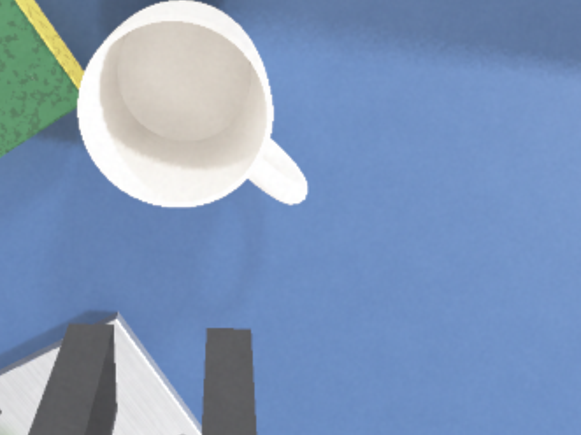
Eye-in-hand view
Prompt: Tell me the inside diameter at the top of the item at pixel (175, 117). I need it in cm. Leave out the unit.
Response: 7.0

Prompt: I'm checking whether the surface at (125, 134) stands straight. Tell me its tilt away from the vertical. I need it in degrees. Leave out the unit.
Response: 6

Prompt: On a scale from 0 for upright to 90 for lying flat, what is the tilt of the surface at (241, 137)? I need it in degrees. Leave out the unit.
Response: 5

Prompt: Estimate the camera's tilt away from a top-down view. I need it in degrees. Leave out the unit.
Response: 24

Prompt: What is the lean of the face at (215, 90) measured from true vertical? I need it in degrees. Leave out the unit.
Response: 90

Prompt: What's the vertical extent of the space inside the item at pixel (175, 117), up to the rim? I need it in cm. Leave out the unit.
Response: 6.5

